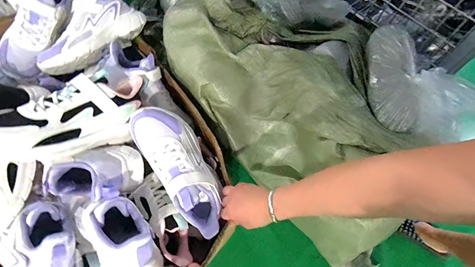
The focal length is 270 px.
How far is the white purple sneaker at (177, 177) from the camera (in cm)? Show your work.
Opposite edges: (138, 109), (217, 233)
Physical span across the line of sight ≈ 25.5 cm
Span in the image = √((217 − 138)² + (233 − 109)²) = 147 px
Depth = focal length × physical span ÷ span in the image = 270 × 25.5 ÷ 147 = 46.8 cm
